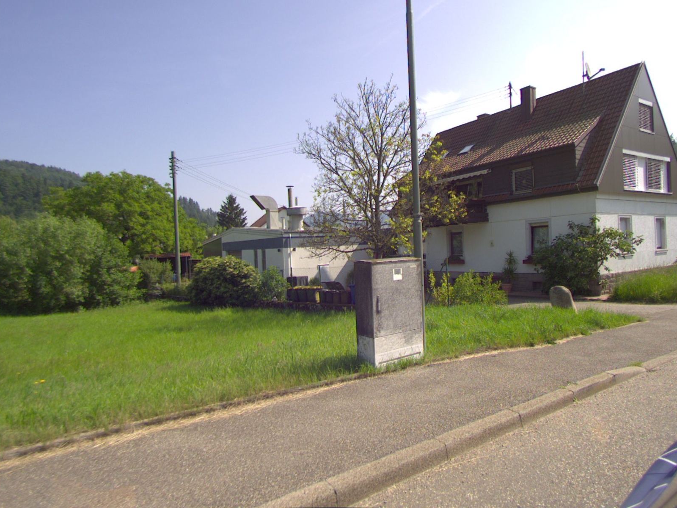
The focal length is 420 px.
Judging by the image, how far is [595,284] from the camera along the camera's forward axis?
17970mm

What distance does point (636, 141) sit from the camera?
19.1 m

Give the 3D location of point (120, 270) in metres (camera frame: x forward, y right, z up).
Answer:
(29.41, -15.38, -1.10)

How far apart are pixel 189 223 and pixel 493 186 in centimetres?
4012

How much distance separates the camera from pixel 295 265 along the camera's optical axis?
27776mm

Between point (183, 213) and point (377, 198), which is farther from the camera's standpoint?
point (183, 213)

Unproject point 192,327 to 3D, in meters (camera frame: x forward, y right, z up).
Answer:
(14.63, -5.11, -2.47)

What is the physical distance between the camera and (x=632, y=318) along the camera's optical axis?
9124mm

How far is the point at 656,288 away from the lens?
49.2 feet

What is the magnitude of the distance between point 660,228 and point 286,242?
2060 cm

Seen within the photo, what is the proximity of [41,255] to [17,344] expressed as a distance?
1622 cm

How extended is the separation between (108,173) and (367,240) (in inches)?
1571

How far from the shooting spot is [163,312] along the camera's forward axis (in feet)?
69.5

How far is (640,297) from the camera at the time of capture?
15.3 m

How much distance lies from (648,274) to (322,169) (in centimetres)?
1308

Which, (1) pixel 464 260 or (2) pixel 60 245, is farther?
(2) pixel 60 245

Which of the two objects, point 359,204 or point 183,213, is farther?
point 183,213

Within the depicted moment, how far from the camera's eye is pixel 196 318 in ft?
61.0

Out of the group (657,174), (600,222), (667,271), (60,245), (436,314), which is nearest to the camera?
(436,314)

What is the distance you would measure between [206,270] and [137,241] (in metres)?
25.7

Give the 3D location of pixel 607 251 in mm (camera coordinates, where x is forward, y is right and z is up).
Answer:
(16888, 10733, 87)

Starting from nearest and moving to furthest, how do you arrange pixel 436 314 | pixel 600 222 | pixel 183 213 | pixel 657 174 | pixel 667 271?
pixel 436 314 < pixel 667 271 < pixel 600 222 < pixel 657 174 < pixel 183 213

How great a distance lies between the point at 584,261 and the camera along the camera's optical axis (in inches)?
661
